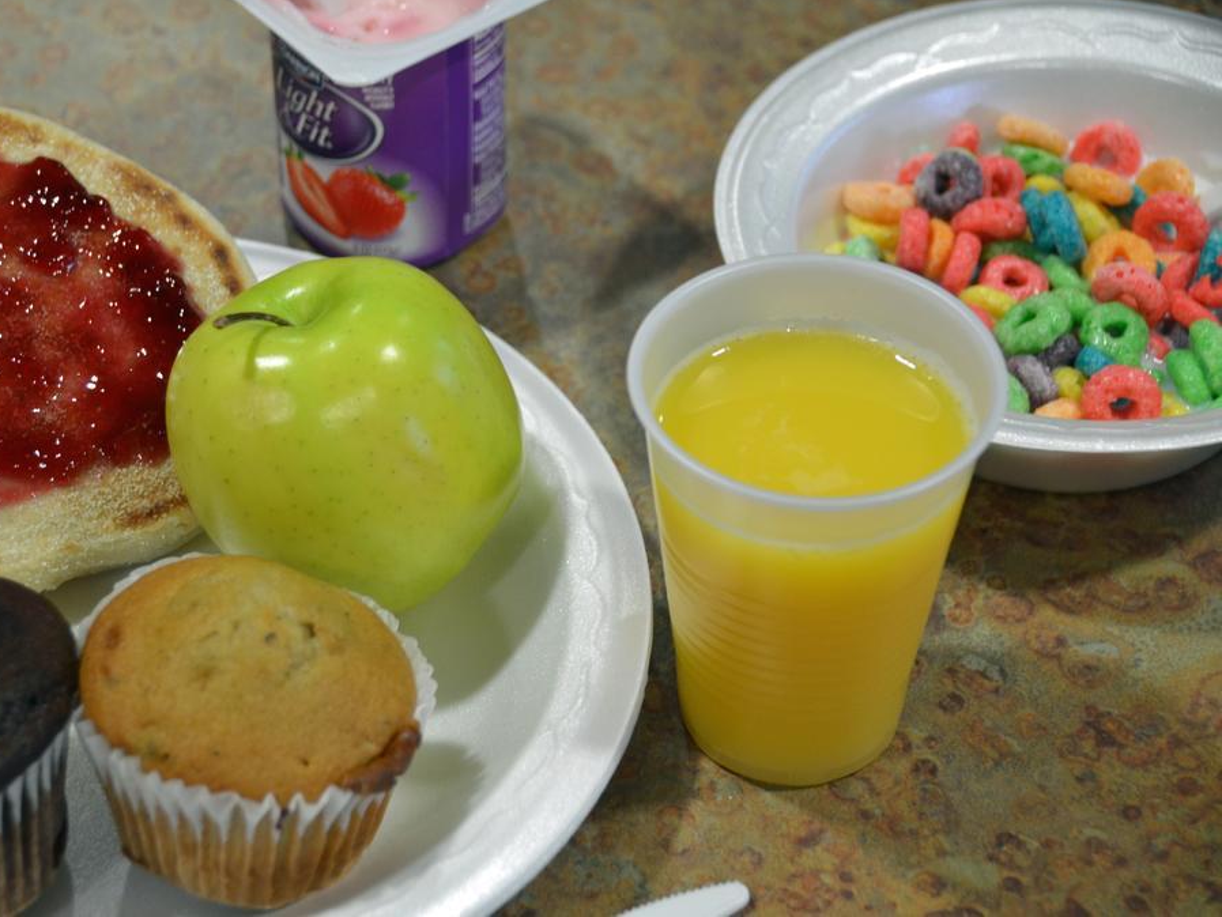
depth of the green apple
(in inches) A rough figure will do. Leave out the unit.
19
Find the real distance, not the image one, between the green apple located at <346, 429> and the paper cupcake liner located at <234, 821>. (in inches) A rough figure will do. Leave out the unit.
3
how much deeper in the frame is the surface at <749, 153> than the surface at <603, 589>
(in inches) A rough figure will do. Leave out the unit.
4
please estimate depth for the surface at <619, 547>
(in inches) A rough figure will do. Leave out the unit.
20
Give an estimate of the distance between the surface at <619, 547> and the plastic cup located at <803, 559>. (in inches) A rough figure will do. Leave out the unit.
3
Tell me the distance from the camera to the paper cupcake liner located at <234, 821>. (in inches) A rough figure will do. Leave out the unit.
17
What's the distance from my viewpoint to the plastic cup located at <803, 559>? (in inches) A rough figure will do. Leave out the unit.
17
